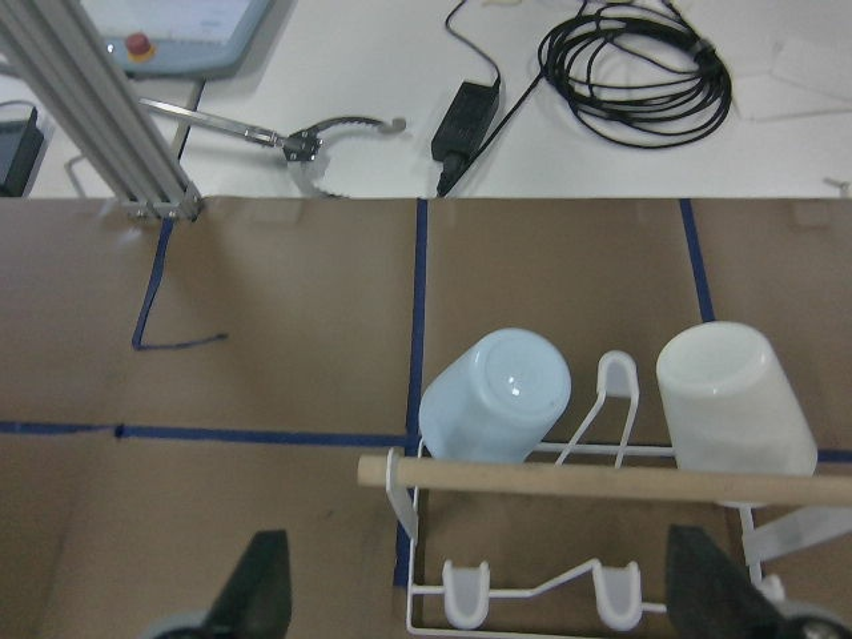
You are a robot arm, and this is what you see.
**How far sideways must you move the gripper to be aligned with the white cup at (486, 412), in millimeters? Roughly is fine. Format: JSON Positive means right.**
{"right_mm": 17}

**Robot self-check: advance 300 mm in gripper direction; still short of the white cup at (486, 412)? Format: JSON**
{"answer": false}

